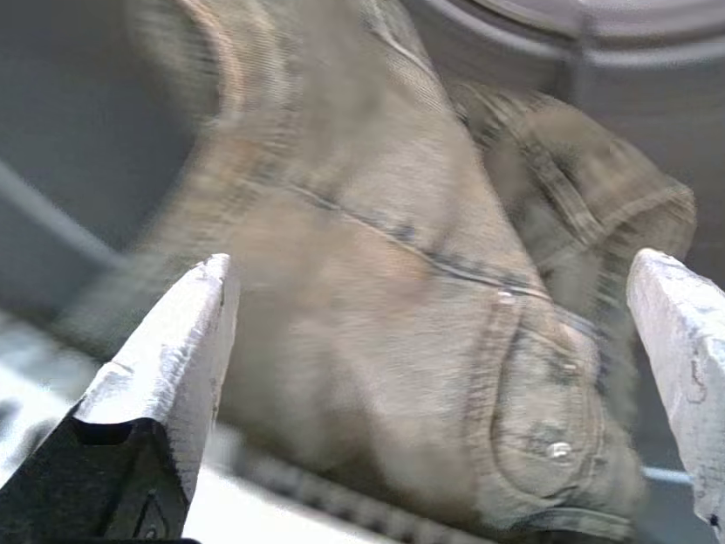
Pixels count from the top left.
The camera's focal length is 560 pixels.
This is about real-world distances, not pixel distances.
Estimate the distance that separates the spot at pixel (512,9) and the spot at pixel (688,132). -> 8.7 inches.
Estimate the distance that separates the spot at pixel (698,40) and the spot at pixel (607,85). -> 3.6 inches.
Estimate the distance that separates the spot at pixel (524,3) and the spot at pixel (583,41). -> 2.9 inches.
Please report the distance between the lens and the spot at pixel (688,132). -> 21.8 inches.
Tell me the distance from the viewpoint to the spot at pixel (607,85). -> 23.3 inches.
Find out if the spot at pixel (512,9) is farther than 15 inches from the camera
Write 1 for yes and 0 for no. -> 1
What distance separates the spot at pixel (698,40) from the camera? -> 22.0 inches.
